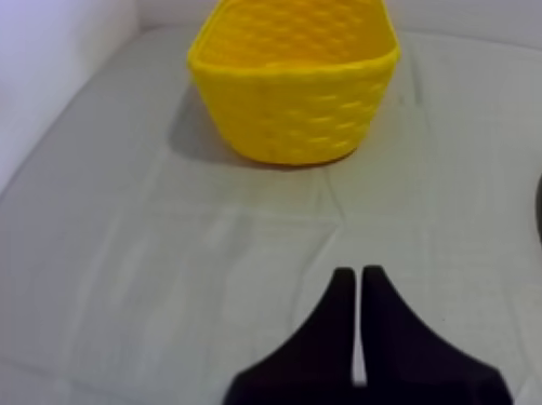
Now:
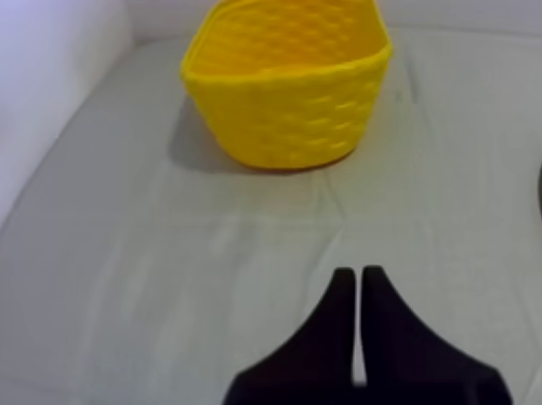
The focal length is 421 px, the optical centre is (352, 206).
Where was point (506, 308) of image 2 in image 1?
[498, 318]
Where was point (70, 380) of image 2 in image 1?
[57, 364]
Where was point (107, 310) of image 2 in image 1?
[98, 295]
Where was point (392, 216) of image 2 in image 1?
[389, 219]
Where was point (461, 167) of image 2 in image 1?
[460, 175]
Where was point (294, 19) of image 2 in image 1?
[303, 15]
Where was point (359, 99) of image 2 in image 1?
[365, 101]
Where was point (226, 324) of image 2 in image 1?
[218, 317]
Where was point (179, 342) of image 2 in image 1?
[169, 333]
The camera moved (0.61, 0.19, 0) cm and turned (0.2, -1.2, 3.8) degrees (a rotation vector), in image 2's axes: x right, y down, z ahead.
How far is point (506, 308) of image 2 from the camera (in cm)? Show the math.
Same point in image 1: (498, 318)
Lens distortion: too large to triangulate
Estimated depth ≈ 30.5 cm
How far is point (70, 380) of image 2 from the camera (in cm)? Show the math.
Same point in image 1: (57, 364)
Lens distortion: too large to triangulate
Estimated depth ≈ 26.2 cm
